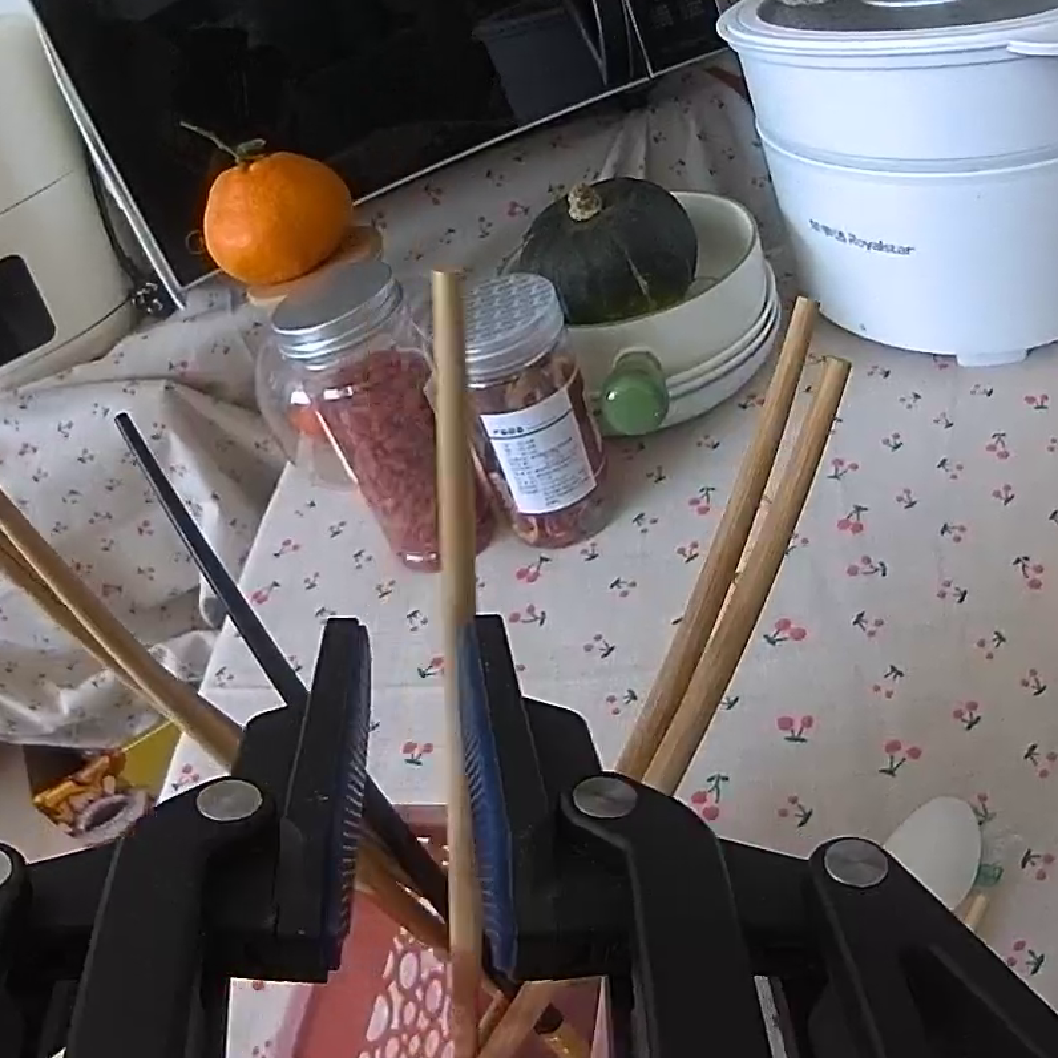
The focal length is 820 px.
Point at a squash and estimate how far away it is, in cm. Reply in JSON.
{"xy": [614, 245], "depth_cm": 39.6}
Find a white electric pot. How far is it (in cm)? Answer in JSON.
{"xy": [961, 180], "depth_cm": 29.2}
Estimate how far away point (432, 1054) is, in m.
0.177
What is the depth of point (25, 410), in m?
0.565
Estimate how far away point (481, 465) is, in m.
0.379
